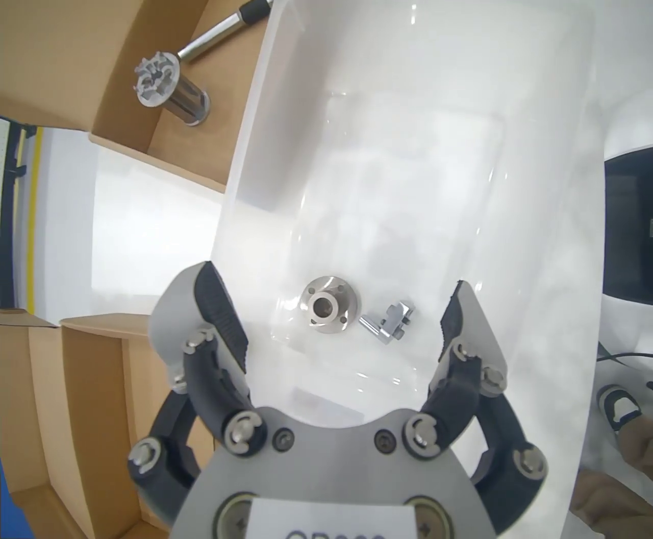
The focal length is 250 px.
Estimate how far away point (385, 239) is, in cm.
23.0
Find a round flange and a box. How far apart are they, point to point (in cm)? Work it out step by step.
Round flange: at (327, 302), depth ≈ 23.7 cm
Box: at (84, 388), depth ≈ 29.3 cm
Difference in the image plane ≈ 33.5 cm
Depth difference = 29.3 - 23.7 = 5.6 cm
Total distance = √(difference in the image plane² + depth difference²) = √(33.5² + 5.6²) = 34.0 cm
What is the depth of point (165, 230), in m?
0.30
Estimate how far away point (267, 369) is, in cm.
27.1
